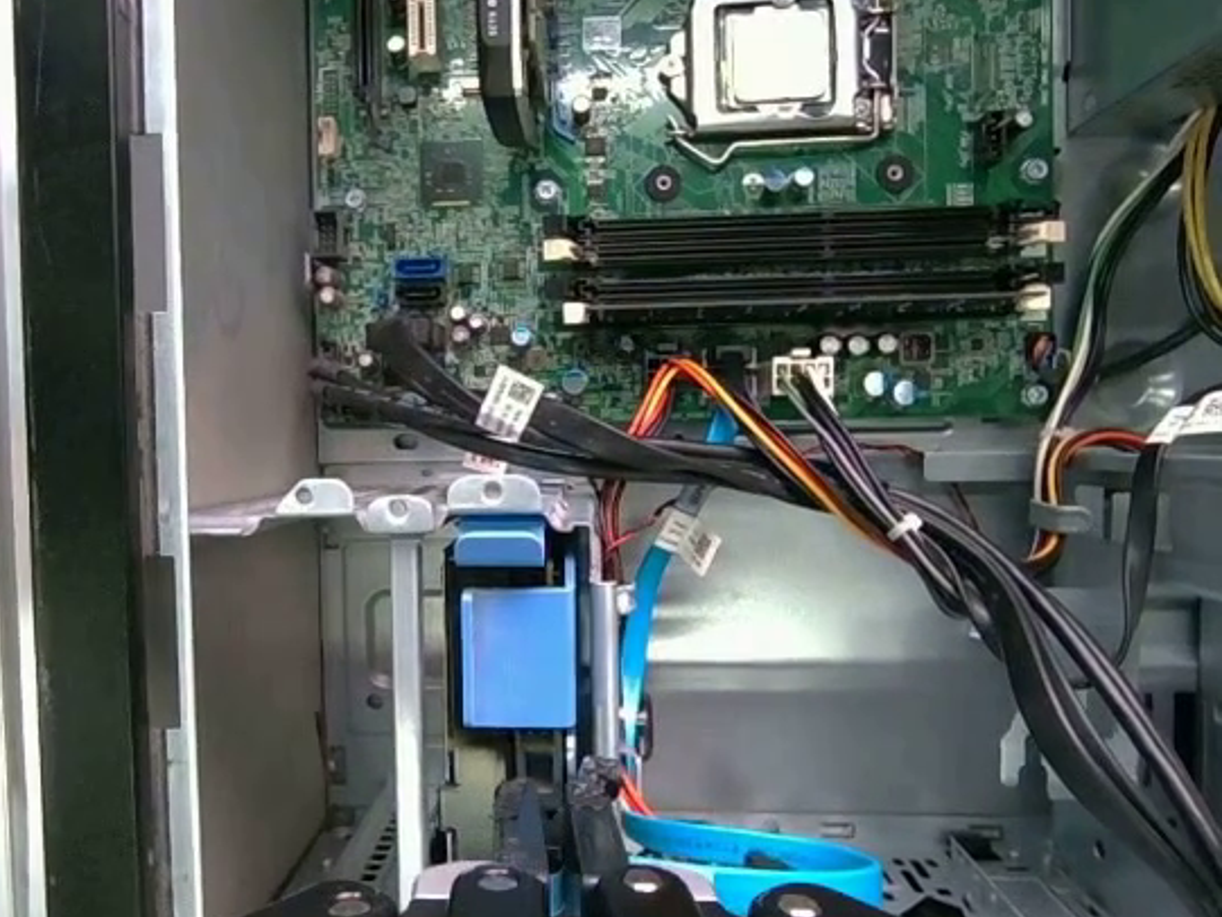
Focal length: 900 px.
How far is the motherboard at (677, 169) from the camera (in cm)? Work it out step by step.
Physical size: about 24.4 cm
Edge pixels: (315, 169), (1053, 169)
Size in pixels = 1053 - 315 = 738 px
Depth = focal length * physical size / size in pixels = 900 * 24.4 / 738 = 29.8 cm
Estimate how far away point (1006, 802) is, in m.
0.310
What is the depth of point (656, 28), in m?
0.297
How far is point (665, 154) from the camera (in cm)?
29.8
